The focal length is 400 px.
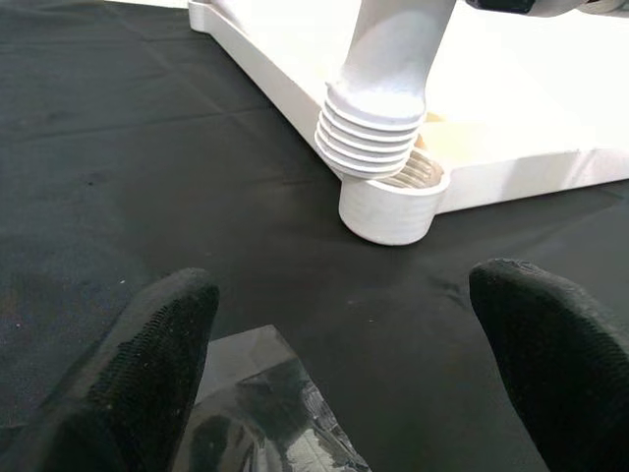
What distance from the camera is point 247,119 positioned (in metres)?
0.32

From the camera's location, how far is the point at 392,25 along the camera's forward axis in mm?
156

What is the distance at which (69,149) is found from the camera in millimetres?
252

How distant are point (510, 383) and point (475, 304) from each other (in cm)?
2.1

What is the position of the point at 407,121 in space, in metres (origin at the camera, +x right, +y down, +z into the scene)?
(0.041, -0.051, 0.179)

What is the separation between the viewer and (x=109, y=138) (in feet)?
0.89

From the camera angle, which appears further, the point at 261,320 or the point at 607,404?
the point at 261,320

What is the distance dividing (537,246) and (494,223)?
0.093 ft

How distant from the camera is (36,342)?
148 millimetres

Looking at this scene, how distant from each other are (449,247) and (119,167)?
206 millimetres

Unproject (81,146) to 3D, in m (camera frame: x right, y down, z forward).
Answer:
(-0.152, -0.058, 0.258)

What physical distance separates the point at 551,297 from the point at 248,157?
0.23 m

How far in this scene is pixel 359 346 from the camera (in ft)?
0.55

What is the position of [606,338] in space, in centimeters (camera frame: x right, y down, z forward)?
(4.6, 1.6, 6.3)

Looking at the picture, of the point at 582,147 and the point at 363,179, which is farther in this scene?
the point at 582,147

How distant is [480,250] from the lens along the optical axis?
0.770 ft

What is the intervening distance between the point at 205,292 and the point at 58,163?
0.670 feet

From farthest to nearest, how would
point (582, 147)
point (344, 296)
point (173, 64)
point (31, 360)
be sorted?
point (173, 64)
point (582, 147)
point (344, 296)
point (31, 360)

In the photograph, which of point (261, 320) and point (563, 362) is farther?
point (261, 320)

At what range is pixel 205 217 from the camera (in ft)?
0.73

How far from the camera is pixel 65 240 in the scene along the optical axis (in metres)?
0.19

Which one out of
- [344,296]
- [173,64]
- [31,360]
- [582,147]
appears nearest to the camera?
[31,360]

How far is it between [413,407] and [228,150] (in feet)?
0.68
